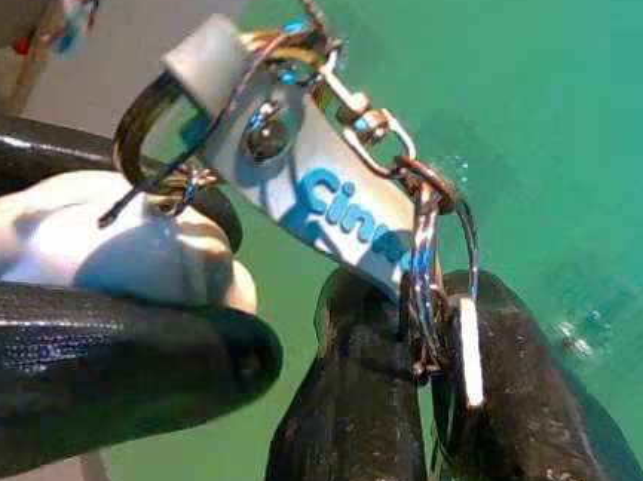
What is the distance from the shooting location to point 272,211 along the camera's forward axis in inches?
3.21

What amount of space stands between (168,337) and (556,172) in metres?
0.188

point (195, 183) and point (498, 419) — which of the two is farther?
point (195, 183)

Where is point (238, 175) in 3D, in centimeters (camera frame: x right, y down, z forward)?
(-1.1, -0.8, 7.9)

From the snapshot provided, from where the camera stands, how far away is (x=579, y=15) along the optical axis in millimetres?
235

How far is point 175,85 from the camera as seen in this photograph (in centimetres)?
7.4

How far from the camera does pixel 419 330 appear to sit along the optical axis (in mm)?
77

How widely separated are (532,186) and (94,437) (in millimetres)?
197

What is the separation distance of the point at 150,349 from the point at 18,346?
1.6cm

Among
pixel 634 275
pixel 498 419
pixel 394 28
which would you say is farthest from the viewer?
pixel 394 28

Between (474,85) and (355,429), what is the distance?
0.230 m

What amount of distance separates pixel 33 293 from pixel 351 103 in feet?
0.161

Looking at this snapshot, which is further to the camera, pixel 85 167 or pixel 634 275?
pixel 634 275

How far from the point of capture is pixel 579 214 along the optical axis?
220 mm

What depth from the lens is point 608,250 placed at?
210 millimetres

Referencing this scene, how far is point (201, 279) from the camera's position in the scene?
0.302 feet

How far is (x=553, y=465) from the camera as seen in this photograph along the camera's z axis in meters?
0.057

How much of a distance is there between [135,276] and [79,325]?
1.2cm

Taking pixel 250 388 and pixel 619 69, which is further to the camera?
pixel 619 69

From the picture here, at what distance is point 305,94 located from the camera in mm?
78

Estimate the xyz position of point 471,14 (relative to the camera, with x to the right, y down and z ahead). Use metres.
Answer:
(0.070, -0.105, 0.273)

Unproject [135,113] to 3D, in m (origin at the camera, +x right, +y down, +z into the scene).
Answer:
(-0.024, -0.017, 0.080)

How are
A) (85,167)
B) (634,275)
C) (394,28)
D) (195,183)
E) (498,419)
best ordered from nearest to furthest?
(498,419) < (195,183) < (85,167) < (634,275) < (394,28)
